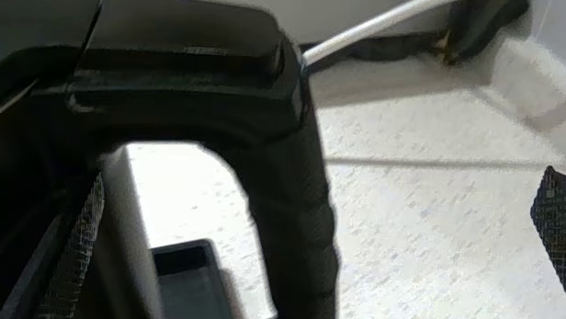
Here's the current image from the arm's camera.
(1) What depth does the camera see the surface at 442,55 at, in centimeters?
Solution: About 50.3 centimeters from the camera.
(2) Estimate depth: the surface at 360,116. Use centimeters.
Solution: The depth is 44.0 centimeters.
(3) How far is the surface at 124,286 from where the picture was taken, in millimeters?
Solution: About 144 millimeters.
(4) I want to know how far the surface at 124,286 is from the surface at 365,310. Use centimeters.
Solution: Just about 19.0 centimeters.
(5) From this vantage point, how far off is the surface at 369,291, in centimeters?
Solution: Roughly 31.8 centimeters.
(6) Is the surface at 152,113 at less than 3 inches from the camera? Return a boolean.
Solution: False
